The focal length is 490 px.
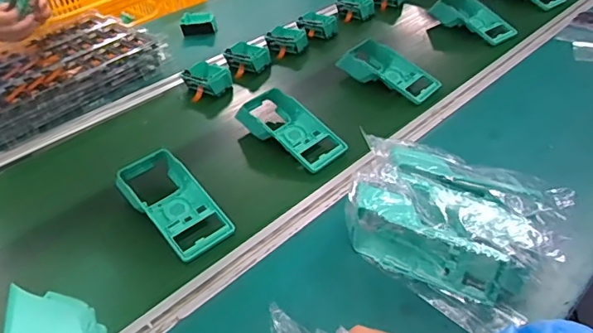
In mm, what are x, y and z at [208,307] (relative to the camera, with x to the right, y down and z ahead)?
(-100, 160, 555)

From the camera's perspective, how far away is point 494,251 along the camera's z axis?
0.50 m

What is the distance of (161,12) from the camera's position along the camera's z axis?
1.26m

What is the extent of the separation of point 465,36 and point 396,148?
602mm

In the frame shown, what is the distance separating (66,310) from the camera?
405 mm

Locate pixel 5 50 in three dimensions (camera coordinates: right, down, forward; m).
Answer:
(-0.578, -0.229, 0.974)

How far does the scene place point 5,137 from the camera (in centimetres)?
79.3

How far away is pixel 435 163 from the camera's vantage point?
0.60m

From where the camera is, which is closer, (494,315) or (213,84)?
(494,315)

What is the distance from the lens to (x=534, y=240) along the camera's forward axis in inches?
19.71

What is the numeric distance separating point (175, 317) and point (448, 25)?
896mm

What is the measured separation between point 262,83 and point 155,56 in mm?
222

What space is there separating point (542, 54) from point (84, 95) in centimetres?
92.4

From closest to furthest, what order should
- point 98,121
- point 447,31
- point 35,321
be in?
point 35,321 < point 98,121 < point 447,31

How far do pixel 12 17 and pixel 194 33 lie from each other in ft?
1.22

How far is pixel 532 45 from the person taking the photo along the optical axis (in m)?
1.06

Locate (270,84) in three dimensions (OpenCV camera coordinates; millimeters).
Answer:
(-53, -166, 989)

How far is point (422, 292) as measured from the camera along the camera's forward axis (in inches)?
22.02

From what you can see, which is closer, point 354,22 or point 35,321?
point 35,321

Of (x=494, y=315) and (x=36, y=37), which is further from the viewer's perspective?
(x=36, y=37)

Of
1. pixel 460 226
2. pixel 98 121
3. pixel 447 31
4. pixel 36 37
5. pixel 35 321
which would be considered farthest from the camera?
pixel 447 31

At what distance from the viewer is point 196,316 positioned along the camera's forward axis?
54.7 centimetres

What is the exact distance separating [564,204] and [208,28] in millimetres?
838
